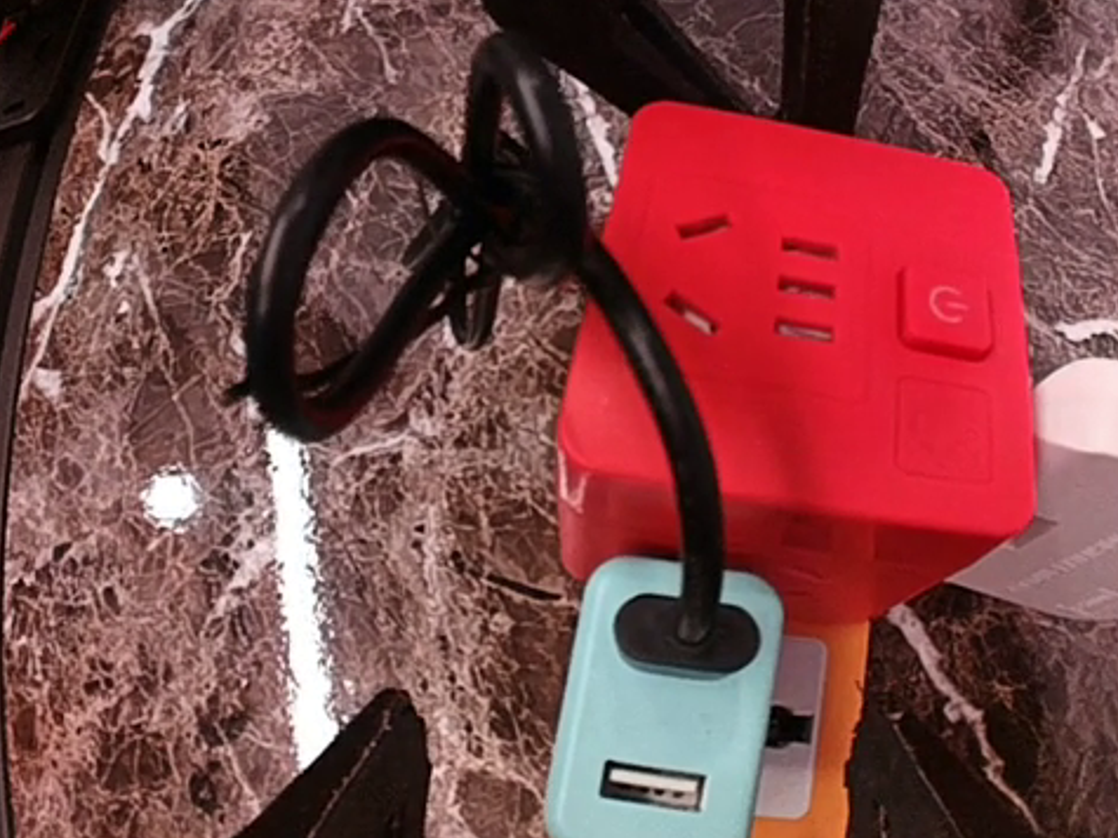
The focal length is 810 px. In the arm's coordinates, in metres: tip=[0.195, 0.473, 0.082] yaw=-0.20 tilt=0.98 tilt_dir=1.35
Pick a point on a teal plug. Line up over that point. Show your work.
Teal plug: at (653, 782)
Where the gripper would land: (642, 734)
Gap right in the image ≈ 0.001 m
Gap up in the image ≈ -0.006 m
Image right, in the arm's axes = (cos(yaw), sin(yaw)) = (cos(-0.20), sin(-0.20)) = (0.980, -0.199)
Image up, in the arm's axes = (-sin(yaw), cos(yaw)) = (0.199, 0.980)
Move = gap right * image right + gap up * image up = 0.001 * (0.980, -0.199) + (-0.006) * (0.199, 0.980) = (0.000, -0.006) m
Goal = tip + move = (0.195, 0.473) + (0.000, -0.006) = (0.195, 0.467) m
Length of the move = sqrt(0.000^2 + (-0.006)^2) = 0.006 m
Lined up before moving (within 0.02 m)? 0.006 < 0.02, so yes
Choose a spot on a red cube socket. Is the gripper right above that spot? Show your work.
Red cube socket: at (827, 276)
Where the gripper would land: (642, 734)
Gap right in the image ≈ 0.023 m
Gap up in the image ≈ 0.053 m
Image right, in the arm's axes = (cos(yaw), sin(yaw)) = (cos(-0.20), sin(-0.20)) = (0.980, -0.199)
Image up, in the arm's axes = (-sin(yaw), cos(yaw)) = (0.199, 0.980)
Move = gap right * image right + gap up * image up = 0.023 * (0.980, -0.199) + 0.053 * (0.199, 0.980) = (0.033, 0.047) m
Goal = tip + move = (0.195, 0.473) + (0.033, 0.047) = (0.228, 0.520) m
Length of the move = sqrt(0.033^2 + 0.047^2) = 0.057 m
Lined up (within 0.02 m)? 0.057 >= 0.02, so no
